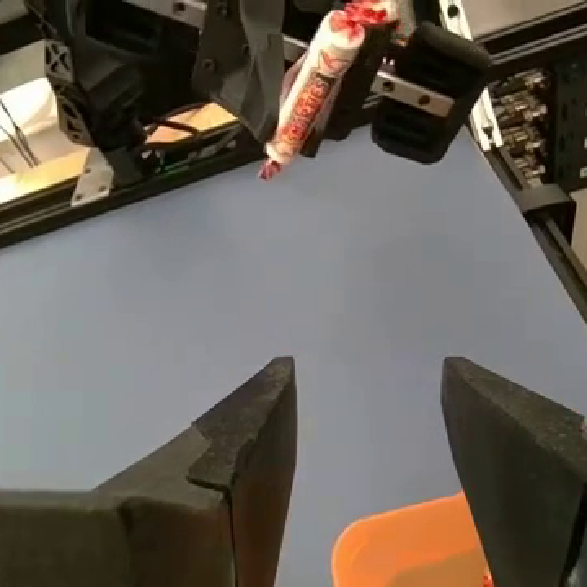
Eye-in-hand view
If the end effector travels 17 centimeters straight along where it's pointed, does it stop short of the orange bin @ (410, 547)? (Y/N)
N
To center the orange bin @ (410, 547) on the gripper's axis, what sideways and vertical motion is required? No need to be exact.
Right by 3 centimeters / down by 15 centimeters
